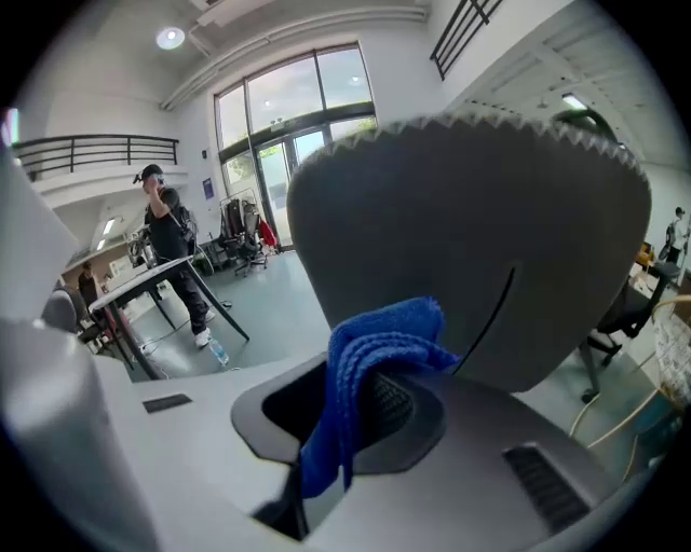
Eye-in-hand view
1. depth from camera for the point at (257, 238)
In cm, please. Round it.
261 cm
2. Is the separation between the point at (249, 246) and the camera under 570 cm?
Yes
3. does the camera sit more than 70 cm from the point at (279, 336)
Yes
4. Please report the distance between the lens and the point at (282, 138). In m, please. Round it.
2.57 m
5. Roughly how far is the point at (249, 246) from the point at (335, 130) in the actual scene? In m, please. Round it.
2.62 m
